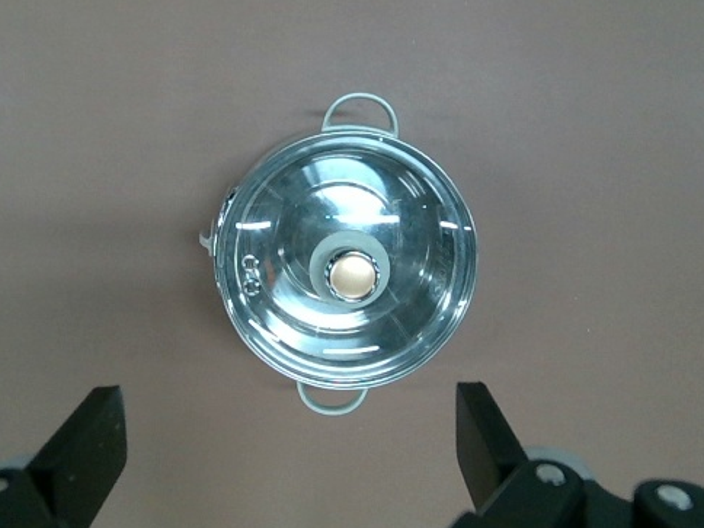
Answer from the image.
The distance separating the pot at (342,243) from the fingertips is 32 cm.
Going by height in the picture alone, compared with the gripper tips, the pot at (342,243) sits higher.
